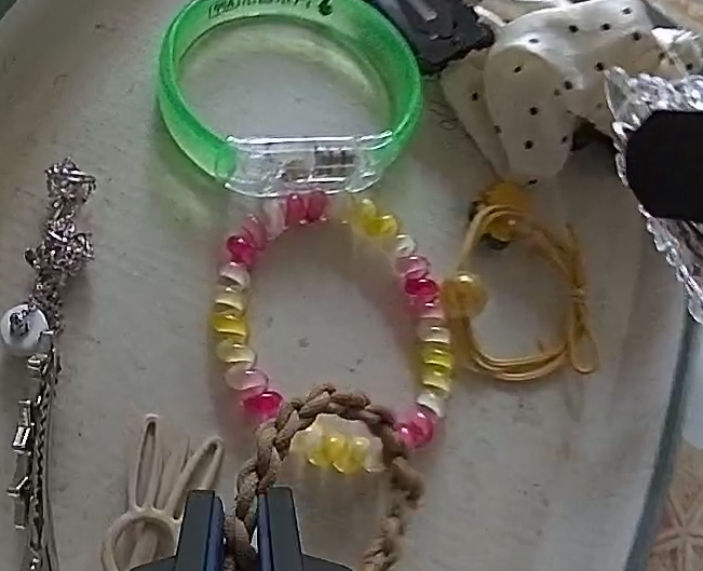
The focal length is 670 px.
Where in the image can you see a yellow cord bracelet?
[527,300]

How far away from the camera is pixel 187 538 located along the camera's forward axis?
100 millimetres

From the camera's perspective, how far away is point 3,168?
165mm

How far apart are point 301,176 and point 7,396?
3.78 inches

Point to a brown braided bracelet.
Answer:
[342, 421]

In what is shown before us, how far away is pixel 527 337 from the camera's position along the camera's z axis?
19.6cm

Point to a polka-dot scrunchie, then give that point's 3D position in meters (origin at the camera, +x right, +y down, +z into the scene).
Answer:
[550,77], at (0.059, -0.061, 0.183)

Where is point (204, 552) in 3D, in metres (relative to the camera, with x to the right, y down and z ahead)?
(-0.022, 0.042, 0.096)

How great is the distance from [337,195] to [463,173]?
0.160 ft

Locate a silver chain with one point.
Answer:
[44, 375]

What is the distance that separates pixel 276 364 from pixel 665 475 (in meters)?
0.110

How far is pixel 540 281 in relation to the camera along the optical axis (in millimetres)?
204

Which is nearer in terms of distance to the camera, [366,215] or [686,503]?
[366,215]

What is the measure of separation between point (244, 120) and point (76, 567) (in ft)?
0.432

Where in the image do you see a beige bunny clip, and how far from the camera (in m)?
[148, 506], 0.146 m

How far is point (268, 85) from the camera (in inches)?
7.77

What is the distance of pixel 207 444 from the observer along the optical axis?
0.514ft

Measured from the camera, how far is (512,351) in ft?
0.634

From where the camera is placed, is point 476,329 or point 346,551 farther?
point 476,329

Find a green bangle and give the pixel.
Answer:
(292, 89)

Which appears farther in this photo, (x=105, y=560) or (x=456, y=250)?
(x=456, y=250)

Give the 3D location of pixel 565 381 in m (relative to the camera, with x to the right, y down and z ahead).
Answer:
(0.066, 0.028, 0.196)

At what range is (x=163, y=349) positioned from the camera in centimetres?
16.2
